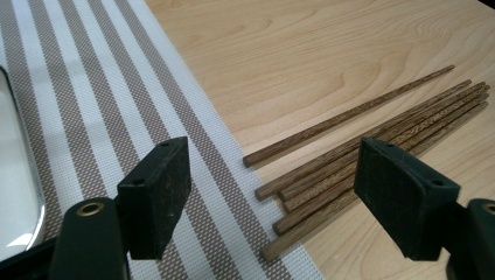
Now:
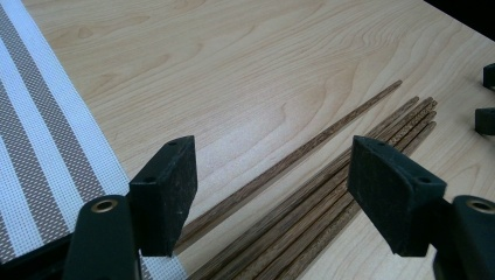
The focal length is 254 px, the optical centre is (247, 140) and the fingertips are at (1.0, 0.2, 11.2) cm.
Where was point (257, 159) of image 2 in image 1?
[319, 111]
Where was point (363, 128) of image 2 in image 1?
[415, 100]
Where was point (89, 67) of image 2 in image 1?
[180, 28]
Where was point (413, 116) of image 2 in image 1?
[465, 95]
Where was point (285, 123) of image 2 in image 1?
[344, 88]
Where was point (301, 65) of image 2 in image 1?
[358, 45]
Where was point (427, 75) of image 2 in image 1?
[481, 64]
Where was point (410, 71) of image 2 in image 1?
[463, 59]
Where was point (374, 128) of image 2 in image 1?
[426, 101]
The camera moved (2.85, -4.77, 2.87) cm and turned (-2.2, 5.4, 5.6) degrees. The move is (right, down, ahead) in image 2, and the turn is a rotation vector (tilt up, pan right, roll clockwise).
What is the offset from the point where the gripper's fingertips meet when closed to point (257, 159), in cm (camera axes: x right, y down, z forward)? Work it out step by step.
In image 1: (319, 111)
Lens distortion: small
Corrected for the turn = (319, 111) rotated by (2.2, -5.4, -5.6) degrees = (291, 96)
Disparity in y = 96 - 159 = -63 px
Pixels from centre = 96 - 140 = -44 px
Depth = (focal length * move down - pixels from centre * move ahead) / disparity = (254 * (-4.77) - (-44) * 2.87) / (-63) = (-1211.58 - (-126.28)) / (-63) = -1085.3 / (-63) = 17.2 cm
Right of the camera = (x - centre x) * depth / focal length = (257 - 247) * 17.2 / 254 = 0.7 cm
Down from the camera = (y - centre y) * depth / focal length = (159 - 140) * 17.2 / 254 = 1.3 cm
Offset = (right, down, depth) - fingertips = (0.7, 1.3, 17.2) - (1.0, 0.2, 11.2) = (-0.3, 1.1, 6.0) cm
If I closed now, would that point be between the fingertips? no
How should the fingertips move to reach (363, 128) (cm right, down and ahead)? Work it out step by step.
In image 1: (415, 100)
Lens distortion: small
Corrected for the turn = (415, 100) rotated by (2.2, -5.4, -5.6) degrees = (379, 78)
Disparity in y = 78 - 128 = -50 px
Pixels from centre = 78 - 140 = -62 px
Depth = (focal length * move down - pixels from centre * move ahead) / disparity = (254 * (-4.77) - (-62) * 2.87) / (-50) = (-1211.58 - (-177.94)) / (-50) = -1033.64 / (-50) = 20.7 cm
Right of the camera = (x - centre x) * depth / focal length = (363 - 247) * 20.7 / 254 = 9.5 cm
Down from the camera = (y - centre y) * depth / focal length = (128 - 140) * 20.7 / 254 = -1.0 cm
Offset = (right, down, depth) - fingertips = (9.5, -1.0, 20.7) - (1.0, 0.2, 11.2) = (8.5, -1.2, 9.5) cm
If I closed now, would that point be between the fingertips? no
